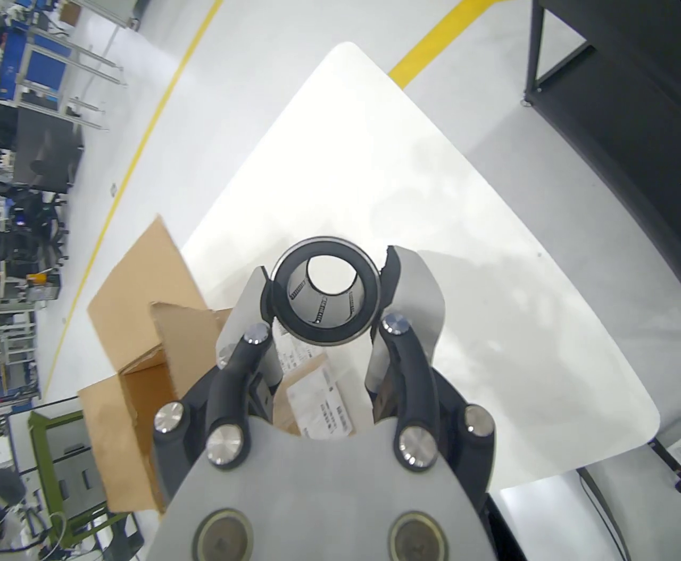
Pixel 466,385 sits 11in from the camera.
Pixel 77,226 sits 120in from the camera.
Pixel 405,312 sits 3in from the camera.
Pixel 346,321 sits 4in from the camera.
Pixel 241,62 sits 56in from the camera.
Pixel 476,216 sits 11in from the camera.
